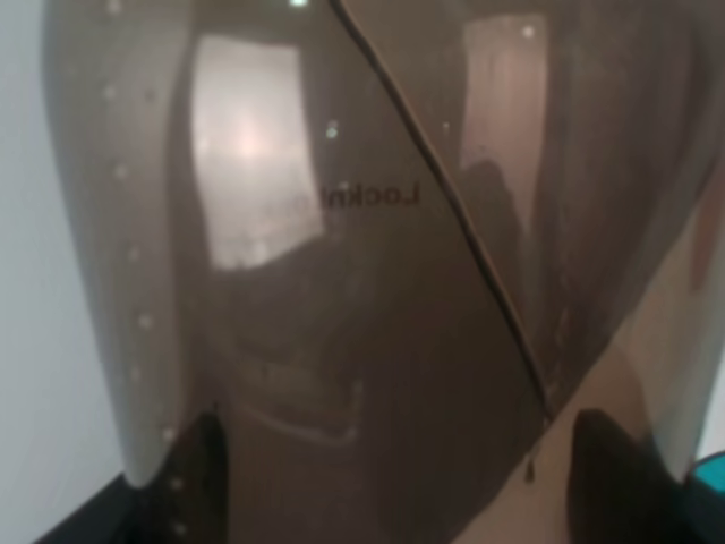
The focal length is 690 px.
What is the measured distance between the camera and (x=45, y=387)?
1.143 feet

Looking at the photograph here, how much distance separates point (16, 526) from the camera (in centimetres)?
36.8

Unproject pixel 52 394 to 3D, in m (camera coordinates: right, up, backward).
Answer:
(-0.156, -0.064, -0.351)

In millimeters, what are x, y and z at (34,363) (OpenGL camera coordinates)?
(-161, -47, -344)

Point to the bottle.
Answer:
(340, 282)

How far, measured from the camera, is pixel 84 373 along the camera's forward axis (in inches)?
13.91

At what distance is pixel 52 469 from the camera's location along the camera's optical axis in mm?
368

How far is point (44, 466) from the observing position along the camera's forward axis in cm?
36.4

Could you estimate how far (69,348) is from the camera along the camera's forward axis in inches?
13.63

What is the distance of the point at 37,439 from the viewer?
35.5 centimetres

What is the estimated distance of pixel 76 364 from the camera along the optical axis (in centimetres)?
35.0
